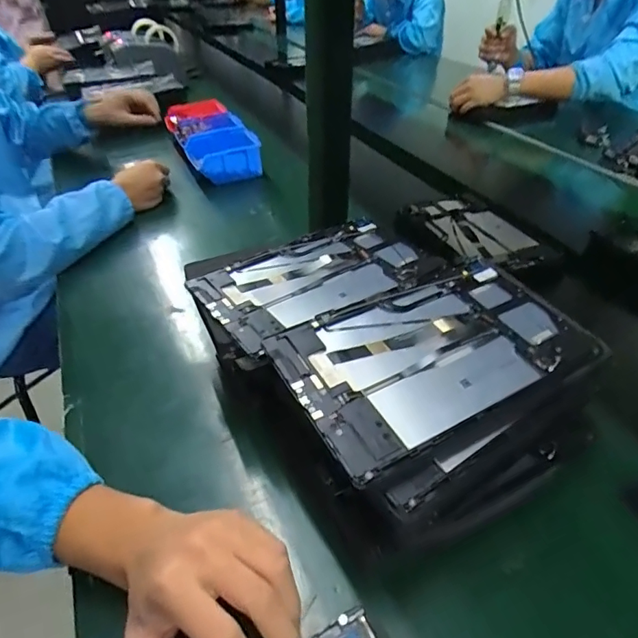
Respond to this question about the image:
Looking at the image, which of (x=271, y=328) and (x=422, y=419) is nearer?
(x=422, y=419)

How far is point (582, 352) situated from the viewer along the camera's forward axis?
0.381 metres

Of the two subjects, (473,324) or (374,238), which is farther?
(374,238)

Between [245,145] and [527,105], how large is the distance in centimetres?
78.6

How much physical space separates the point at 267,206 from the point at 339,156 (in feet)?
0.887

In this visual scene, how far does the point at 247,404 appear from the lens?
573mm

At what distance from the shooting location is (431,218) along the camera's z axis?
2.550 feet

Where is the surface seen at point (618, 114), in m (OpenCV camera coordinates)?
(0.784, -0.533, 1.239)

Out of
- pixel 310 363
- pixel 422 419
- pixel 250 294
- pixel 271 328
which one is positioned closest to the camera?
pixel 422 419

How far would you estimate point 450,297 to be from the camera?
1.416 ft

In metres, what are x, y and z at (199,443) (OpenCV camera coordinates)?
(-0.116, 0.122, 0.459)

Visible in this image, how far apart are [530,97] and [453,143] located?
0.220 m

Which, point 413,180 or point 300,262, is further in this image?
point 413,180

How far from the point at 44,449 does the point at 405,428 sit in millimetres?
279

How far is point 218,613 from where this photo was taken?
0.914 feet

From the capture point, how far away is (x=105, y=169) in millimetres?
1186

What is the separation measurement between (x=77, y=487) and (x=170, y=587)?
0.136 meters

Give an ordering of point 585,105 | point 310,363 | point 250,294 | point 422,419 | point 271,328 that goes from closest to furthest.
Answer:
point 422,419 < point 310,363 < point 271,328 < point 250,294 < point 585,105

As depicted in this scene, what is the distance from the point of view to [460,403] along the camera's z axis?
34.5 cm

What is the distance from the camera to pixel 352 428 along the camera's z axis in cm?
32.7

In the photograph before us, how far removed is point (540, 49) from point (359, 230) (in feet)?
4.334

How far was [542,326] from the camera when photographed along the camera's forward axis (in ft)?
1.316

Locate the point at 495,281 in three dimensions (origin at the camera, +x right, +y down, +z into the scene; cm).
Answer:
(16.9, -3.6, 45.2)
